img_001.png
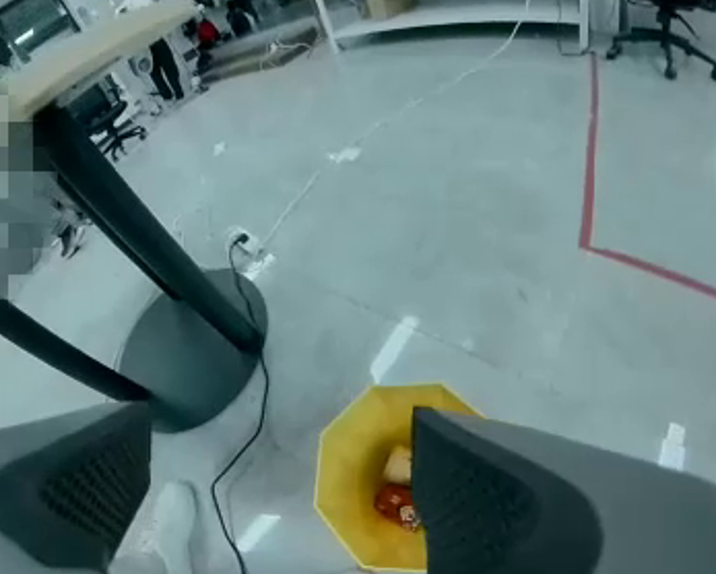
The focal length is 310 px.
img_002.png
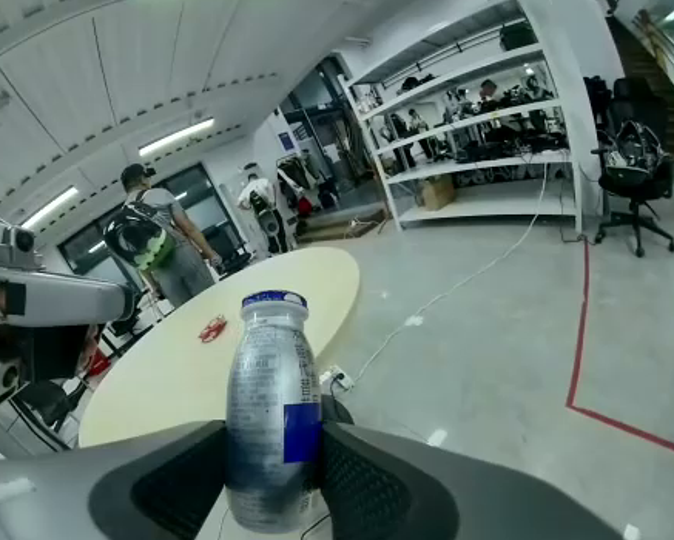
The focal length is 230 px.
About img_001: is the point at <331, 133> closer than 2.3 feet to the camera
nope

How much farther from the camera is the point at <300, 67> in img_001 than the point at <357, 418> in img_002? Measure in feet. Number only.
4.7

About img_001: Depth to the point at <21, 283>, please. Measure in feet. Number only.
4.8

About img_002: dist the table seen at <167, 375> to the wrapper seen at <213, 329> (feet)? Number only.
0.5

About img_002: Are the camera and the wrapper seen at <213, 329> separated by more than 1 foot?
yep

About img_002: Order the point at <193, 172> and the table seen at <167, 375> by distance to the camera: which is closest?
table seen at <167, 375>

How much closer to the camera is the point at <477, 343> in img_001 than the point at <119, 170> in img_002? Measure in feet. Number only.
7.4

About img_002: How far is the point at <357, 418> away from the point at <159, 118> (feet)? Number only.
12.2

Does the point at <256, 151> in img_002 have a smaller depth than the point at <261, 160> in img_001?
nope

